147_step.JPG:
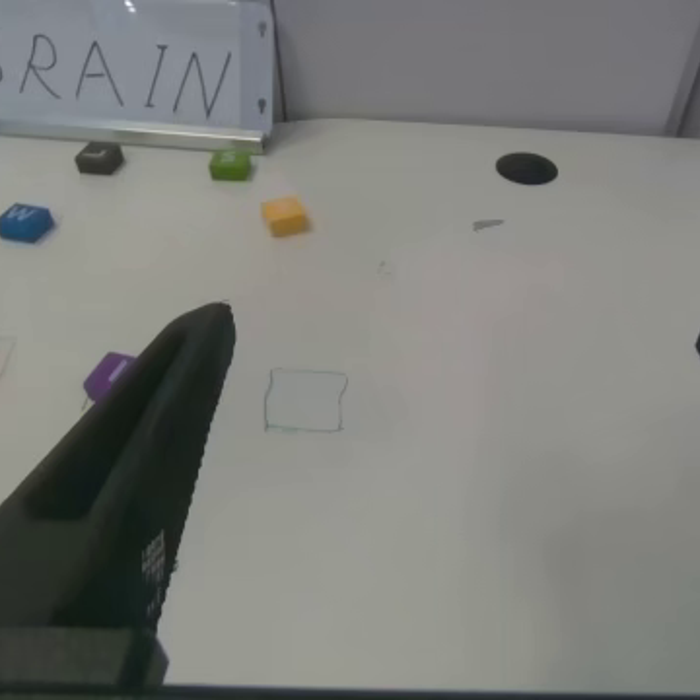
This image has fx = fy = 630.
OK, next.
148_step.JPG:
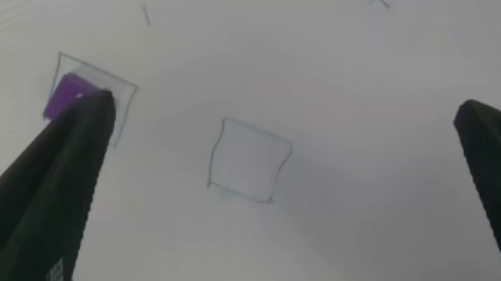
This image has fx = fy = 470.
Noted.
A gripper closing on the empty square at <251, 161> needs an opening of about 4.7 centimeters.
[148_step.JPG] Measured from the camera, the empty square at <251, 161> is 31.6 centimeters away.
